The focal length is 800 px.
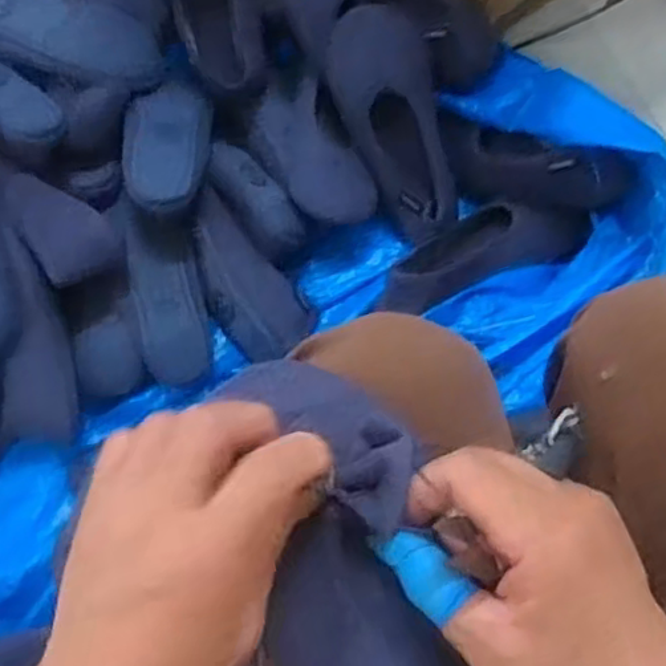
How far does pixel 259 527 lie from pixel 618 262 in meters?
0.593

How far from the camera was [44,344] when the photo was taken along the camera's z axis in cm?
81.0

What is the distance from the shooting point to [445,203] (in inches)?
34.62

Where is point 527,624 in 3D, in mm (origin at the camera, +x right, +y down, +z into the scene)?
(67, 101, 281)

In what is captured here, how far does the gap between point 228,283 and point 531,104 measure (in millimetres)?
358

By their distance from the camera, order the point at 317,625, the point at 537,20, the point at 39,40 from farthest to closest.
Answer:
the point at 537,20 > the point at 39,40 > the point at 317,625

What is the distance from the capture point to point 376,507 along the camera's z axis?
305 mm

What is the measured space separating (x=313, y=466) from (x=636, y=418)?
193mm

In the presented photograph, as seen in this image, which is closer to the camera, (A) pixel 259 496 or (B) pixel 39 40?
(A) pixel 259 496

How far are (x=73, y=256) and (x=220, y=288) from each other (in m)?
0.152

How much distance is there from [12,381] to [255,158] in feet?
1.151

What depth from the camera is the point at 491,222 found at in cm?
86.7

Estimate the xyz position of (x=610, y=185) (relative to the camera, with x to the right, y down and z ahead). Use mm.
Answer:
(275, -146, 799)

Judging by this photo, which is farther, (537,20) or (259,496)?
(537,20)

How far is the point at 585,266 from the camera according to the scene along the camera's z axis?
830mm

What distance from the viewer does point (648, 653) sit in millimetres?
285

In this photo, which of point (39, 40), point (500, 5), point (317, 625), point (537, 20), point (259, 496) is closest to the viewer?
point (259, 496)

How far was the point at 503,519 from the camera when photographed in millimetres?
282

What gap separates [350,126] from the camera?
86.5 centimetres

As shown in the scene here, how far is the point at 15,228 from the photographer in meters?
0.776

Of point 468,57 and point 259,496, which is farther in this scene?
point 468,57

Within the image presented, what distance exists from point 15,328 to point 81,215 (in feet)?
0.429

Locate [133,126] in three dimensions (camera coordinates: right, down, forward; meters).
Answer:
(-0.206, -0.213, 0.823)
